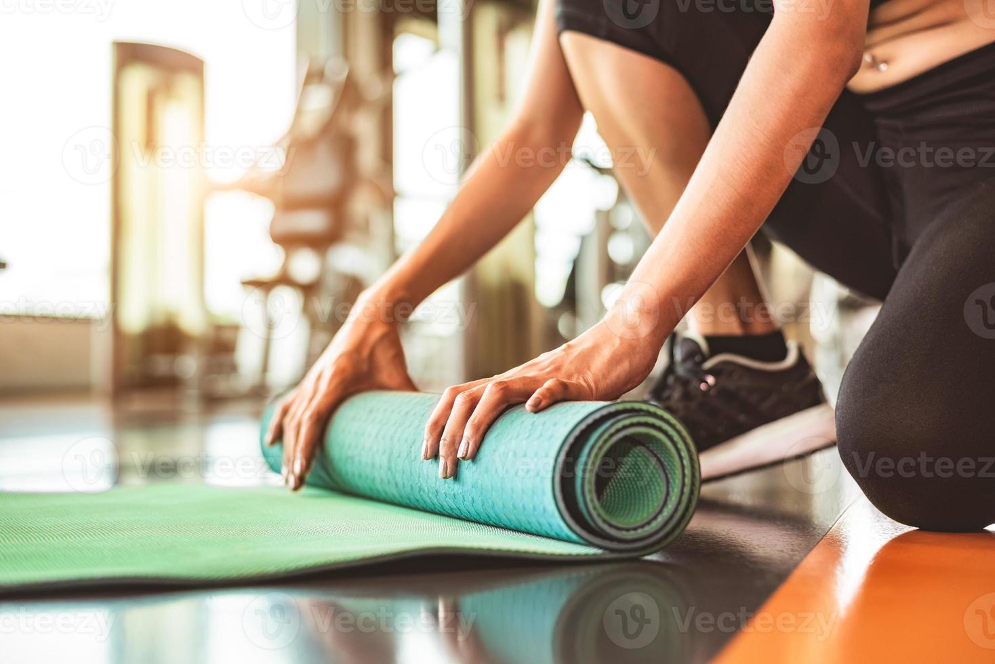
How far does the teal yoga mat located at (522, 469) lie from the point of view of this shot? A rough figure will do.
approximately 108 cm
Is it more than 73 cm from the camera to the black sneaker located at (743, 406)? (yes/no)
yes
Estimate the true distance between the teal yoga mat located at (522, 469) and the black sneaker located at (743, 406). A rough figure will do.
approximately 44 cm
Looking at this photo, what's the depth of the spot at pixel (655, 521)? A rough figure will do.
approximately 108 cm
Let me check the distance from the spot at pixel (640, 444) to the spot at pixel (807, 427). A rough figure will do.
approximately 41 cm
